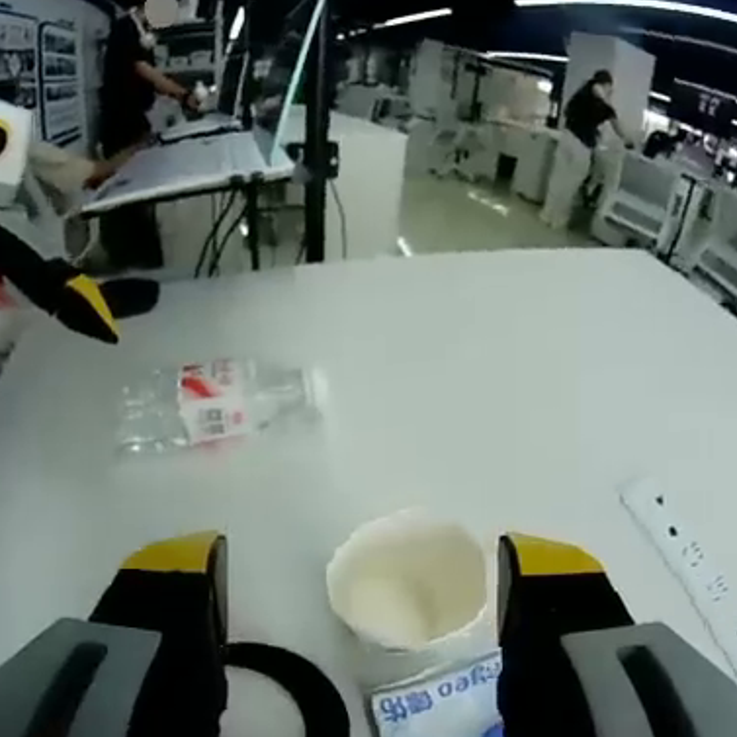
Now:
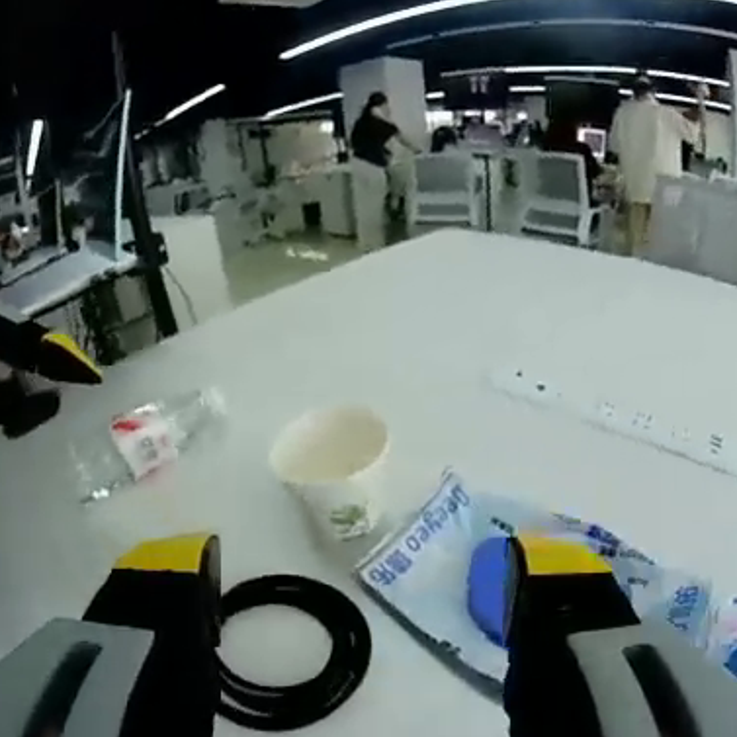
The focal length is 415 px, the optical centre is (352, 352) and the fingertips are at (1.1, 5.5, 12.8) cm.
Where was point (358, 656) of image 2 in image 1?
out of view
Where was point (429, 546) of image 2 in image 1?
[461, 695]
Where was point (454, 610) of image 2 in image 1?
out of view
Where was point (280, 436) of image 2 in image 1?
[361, 525]
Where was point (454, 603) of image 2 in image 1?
out of view
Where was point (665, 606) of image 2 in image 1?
out of view
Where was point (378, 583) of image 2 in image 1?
[383, 715]
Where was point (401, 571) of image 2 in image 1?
[415, 711]
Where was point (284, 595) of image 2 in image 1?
[277, 668]
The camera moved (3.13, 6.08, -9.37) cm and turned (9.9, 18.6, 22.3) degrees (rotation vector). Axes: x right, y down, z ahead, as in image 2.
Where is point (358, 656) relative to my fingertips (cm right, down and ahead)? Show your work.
In image 1: out of view, so can't triangulate
Depth ≈ 18.1 cm
Right of the camera ≈ 0.3 cm
Down from the camera ≈ 16.6 cm
From the fingertips = (right, down, depth) − fingertips = (0.3, 16.6, 18.1) − (1.1, 5.5, 12.8) = (-0.8, 11.1, 5.3) cm
Between the fingers? no
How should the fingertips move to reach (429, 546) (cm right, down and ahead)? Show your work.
In image 1: (461, 695)
Lens distortion: too large to triangulate
Depth ≈ 24.3 cm
Right of the camera ≈ 4.9 cm
Down from the camera ≈ 12.5 cm
From the fingertips = (right, down, depth) − fingertips = (4.9, 12.5, 24.3) − (1.1, 5.5, 12.8) = (3.8, 7.0, 11.5) cm
Between the fingers? no
